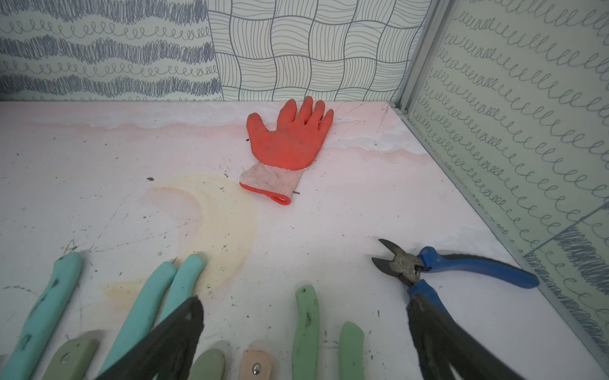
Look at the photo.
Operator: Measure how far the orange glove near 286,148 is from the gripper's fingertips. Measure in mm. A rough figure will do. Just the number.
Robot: 218
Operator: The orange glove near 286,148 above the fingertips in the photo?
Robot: yes
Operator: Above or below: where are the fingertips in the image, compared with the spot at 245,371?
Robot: above
